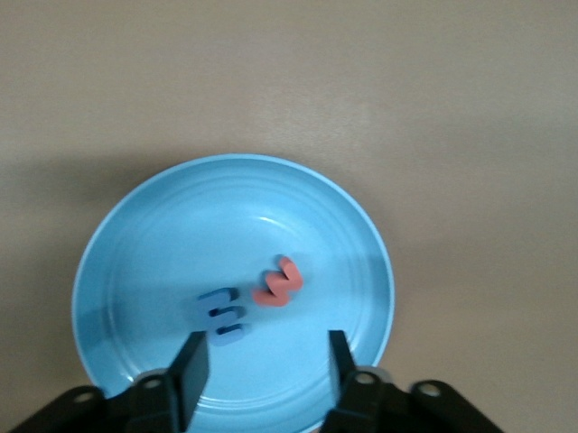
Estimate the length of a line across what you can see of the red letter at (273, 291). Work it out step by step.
True size ≈ 3.6 cm
Endpoints: (261, 306), (296, 266)
Apparent size = sqrt((296 - 261)^2 + (306 - 266)^2) = 53 px
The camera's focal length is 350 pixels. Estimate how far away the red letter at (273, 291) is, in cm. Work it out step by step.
Distance from the camera = focal length * true size / apparent size = 350 * 3.6 / 53 = 23.8 cm
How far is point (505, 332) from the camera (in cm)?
27.9
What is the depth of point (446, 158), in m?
0.247
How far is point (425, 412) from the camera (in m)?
0.098
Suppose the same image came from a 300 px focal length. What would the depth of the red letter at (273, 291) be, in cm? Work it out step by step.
Distance from the camera = focal length * true size / apparent size = 300 * 3.6 / 53 = 20.4 cm
